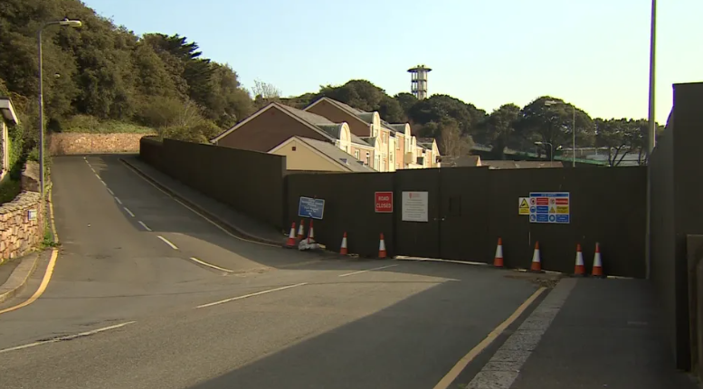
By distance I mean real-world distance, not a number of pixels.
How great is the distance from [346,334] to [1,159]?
22.9 metres

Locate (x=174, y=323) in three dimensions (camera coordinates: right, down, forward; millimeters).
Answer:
(-2623, 1907, 9125)

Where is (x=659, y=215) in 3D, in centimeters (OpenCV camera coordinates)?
(461, 32, 925)

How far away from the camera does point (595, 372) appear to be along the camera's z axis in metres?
6.16

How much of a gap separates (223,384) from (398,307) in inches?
187

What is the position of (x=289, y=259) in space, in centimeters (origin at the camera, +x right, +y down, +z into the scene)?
(-190, 200, 1908)

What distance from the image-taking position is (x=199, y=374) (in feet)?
20.8

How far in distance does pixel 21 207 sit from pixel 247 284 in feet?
24.4

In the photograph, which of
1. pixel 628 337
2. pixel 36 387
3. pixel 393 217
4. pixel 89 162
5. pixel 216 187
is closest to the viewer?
pixel 36 387

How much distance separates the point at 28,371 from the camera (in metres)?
6.55

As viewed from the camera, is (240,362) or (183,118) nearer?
(240,362)

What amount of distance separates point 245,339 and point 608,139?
2091 inches

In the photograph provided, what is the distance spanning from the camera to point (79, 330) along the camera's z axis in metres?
8.80

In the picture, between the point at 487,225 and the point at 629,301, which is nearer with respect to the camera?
the point at 629,301

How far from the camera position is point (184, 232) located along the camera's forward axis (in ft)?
76.6

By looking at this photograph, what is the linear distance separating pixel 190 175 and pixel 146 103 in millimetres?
42918

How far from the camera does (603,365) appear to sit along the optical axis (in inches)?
252

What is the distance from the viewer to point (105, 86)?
65438 mm

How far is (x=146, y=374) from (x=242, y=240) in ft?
54.7

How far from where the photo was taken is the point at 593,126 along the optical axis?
2625 inches

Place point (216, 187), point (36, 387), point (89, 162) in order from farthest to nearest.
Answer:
point (89, 162) > point (216, 187) > point (36, 387)

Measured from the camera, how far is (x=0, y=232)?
48.9ft

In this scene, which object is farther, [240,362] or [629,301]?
[629,301]
